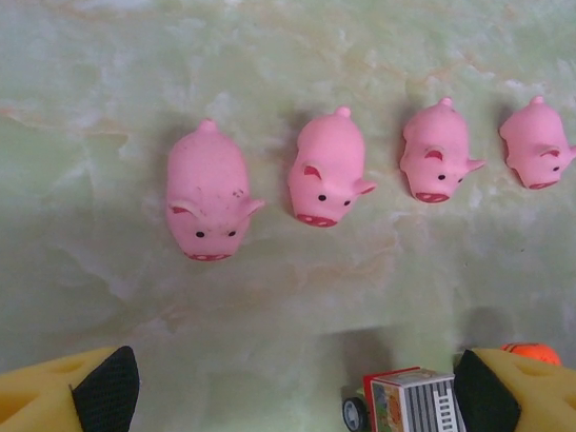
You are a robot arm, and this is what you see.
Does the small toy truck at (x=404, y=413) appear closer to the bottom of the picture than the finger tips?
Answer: Yes.
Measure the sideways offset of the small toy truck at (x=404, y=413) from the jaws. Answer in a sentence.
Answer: The lateral shift required before the jaws line up with the small toy truck at (x=404, y=413) is 0.036 meters right.
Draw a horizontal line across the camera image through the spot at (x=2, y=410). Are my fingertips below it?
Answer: No.
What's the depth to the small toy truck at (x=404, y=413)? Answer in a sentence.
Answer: Measured from the camera, the small toy truck at (x=404, y=413) is 0.138 meters away.
